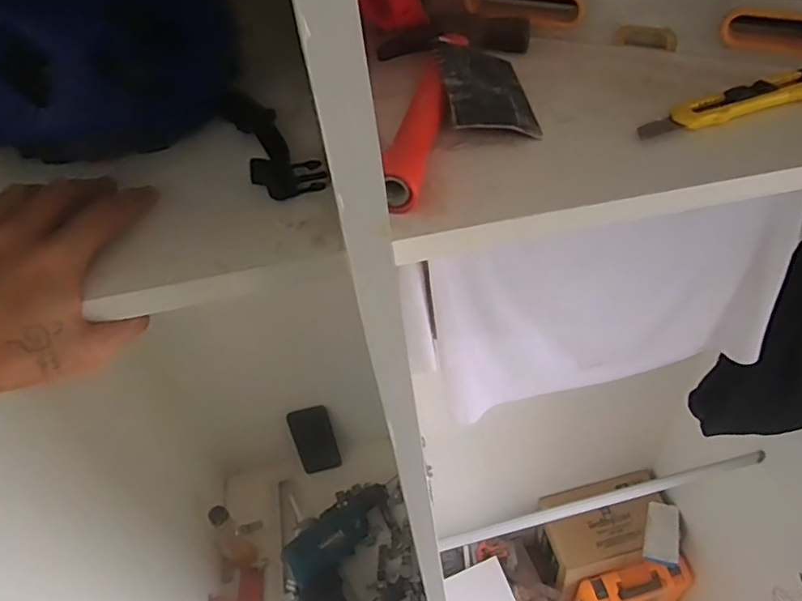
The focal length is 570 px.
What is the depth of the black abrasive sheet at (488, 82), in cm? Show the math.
Edge pixels: (439, 39), (541, 137)
Physical span ~ 10.6 cm
Apparent span = sqrt((541 - 439)**2 + (137 - 39)**2) = 141 px
Distance from the camera = focal length * physical span / apparent span = 570 * 10.6 / 141 = 42.9 cm
